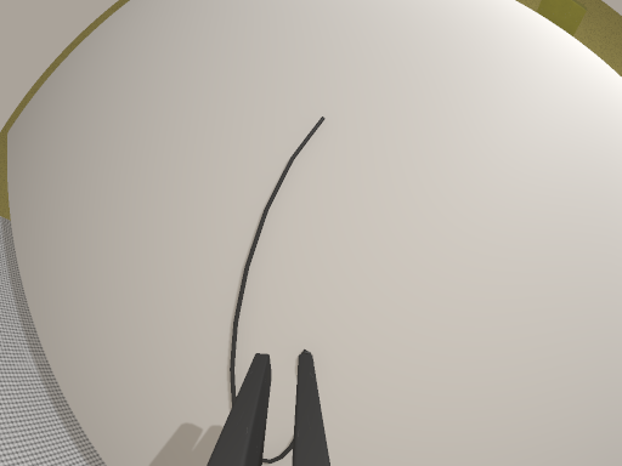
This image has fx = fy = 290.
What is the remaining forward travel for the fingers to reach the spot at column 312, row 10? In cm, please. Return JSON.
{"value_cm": 25.8}
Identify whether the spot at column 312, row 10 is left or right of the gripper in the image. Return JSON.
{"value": "right"}
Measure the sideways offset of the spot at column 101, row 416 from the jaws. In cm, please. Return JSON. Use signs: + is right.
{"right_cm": -18.6}
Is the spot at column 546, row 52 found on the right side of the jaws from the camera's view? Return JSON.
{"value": true}
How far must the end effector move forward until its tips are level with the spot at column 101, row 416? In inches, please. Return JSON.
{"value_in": 0.8}
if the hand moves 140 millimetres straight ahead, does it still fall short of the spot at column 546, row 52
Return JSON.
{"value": true}
